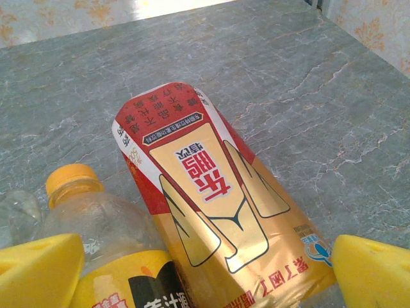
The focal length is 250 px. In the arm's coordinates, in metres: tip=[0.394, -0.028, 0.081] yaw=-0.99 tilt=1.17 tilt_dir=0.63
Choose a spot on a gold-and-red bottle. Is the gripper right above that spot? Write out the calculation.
Gold-and-red bottle: pixel (217, 198)
Where the gripper would land: (209, 250)
Gap right in the image ≈ 0.003 m
Gap up in the image ≈ 0.021 m
Image right, in the arm's axes = (cos(yaw), sin(yaw)) = (cos(-0.99), sin(-0.99)) = (0.549, -0.836)
Image up, in the arm's axes = (-sin(yaw), cos(yaw)) = (0.836, 0.549)
Move = gap right × image right + gap up × image up = 0.003 × (0.549, -0.836) + 0.021 × (0.836, 0.549) = (0.019, 0.009) m
Target = tip + move = (0.394, -0.028) + (0.019, 0.009) = (0.413, -0.019) m
Length of the move = √(0.019² + 0.009²) = 0.021 m
Lined up (within 0.02 m)? 0.021 ≥ 0.02, so no
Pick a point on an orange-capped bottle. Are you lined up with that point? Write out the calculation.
Orange-capped bottle: pixel (96, 237)
Where the gripper would land: (209, 250)
Gap right in the image ≈ -0.052 m
Gap up in the image ≈ 0.010 m
Image right, in the arm's axes = (cos(yaw), sin(yaw)) = (cos(-0.99), sin(-0.99)) = (0.549, -0.836)
Image up, in the arm's axes = (-sin(yaw), cos(yaw)) = (0.836, 0.549)
Move = gap right × image right + gap up × image up = -0.052 × (0.549, -0.836) + 0.010 × (0.836, 0.549) = (-0.020, 0.049) m
Target = tip + move = (0.394, -0.028) + (-0.020, 0.049) = (0.374, 0.021) m
Length of the move = √((-0.020)² + 0.049²) = 0.053 m
Lined up (within 0.02 m)? 0.053 ≥ 0.02, so no
